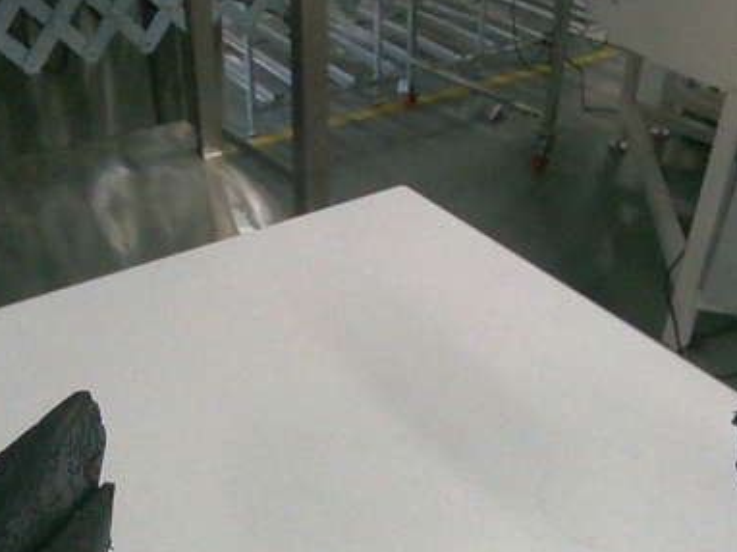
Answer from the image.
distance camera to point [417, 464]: 44.7 cm
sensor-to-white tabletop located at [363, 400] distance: 49.3 cm
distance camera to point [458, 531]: 40.6 cm
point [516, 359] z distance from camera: 52.7 cm
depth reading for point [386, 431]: 47.0 cm
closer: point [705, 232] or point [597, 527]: point [597, 527]
